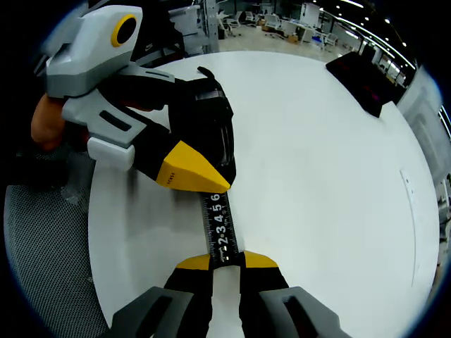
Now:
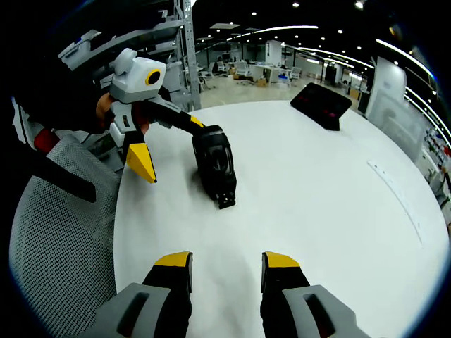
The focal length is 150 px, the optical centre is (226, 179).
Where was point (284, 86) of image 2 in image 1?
[317, 48]
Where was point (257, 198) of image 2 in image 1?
[259, 197]
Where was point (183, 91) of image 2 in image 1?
[201, 35]
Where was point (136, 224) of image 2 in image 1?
[106, 206]
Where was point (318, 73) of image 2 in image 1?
[355, 47]
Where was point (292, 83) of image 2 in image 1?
[326, 48]
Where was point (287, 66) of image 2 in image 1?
[323, 30]
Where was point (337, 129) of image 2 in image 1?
[377, 116]
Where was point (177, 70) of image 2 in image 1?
[194, 14]
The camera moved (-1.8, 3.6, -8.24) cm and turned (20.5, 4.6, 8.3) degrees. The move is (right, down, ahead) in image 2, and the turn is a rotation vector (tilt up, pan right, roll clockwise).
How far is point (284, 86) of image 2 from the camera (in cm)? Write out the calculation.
Same point in image 1: (317, 48)
Lens distortion: too large to triangulate
Estimated depth ≈ 353.4 cm
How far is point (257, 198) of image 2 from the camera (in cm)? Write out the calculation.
Same point in image 1: (259, 197)
Lens distortion: small
With the camera's turn undone = (259, 197) rotated by (-20.5, -4.6, -8.3) degrees = (256, 251)
Shift in y = 251 − 198 = 53 px
Pixels from centre = 251 − 179 = 72 px
Depth = (focal length × move down − pixels from centre × move ahead) ÷ shift = (150 × 3.6 − 72 × (-8.24)) ÷ 53 = (540 − (-593.28)) ÷ 53 = 1133.28 ÷ 53 = 21.4 cm
